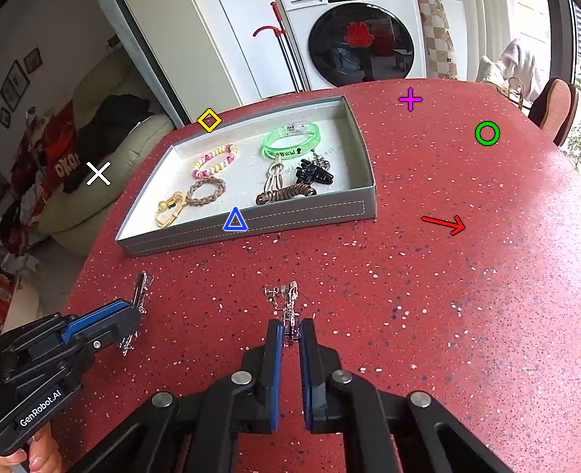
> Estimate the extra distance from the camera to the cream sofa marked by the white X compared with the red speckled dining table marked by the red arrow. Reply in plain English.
My estimate is 70.0 cm.
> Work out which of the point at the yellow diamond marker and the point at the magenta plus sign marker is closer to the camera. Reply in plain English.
The point at the magenta plus sign marker sits closer.
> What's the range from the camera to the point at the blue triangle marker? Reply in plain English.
Looks like 22.4 cm.
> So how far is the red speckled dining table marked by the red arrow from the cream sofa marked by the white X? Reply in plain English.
It's about 124.6 cm.
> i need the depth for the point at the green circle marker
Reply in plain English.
25.5 cm from the camera.
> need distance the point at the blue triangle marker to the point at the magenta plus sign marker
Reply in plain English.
The distance is about 34.5 cm.
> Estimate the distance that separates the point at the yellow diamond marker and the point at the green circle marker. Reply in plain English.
roughly 52.4 cm
